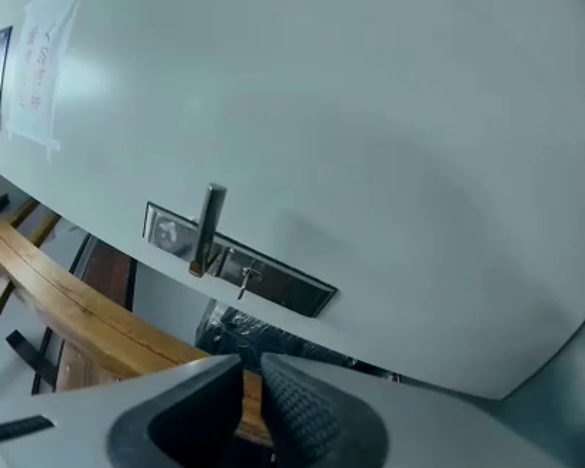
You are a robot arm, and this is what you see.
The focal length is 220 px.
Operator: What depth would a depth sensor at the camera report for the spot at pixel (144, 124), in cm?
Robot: Around 24.4 cm.
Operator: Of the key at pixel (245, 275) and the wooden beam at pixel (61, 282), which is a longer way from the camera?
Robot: The wooden beam.
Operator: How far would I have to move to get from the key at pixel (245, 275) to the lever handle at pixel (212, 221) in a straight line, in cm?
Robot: Around 11.4 cm.
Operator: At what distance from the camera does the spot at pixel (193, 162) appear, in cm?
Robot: Around 26.3 cm.
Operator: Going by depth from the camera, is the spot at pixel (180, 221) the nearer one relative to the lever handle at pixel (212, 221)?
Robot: No.
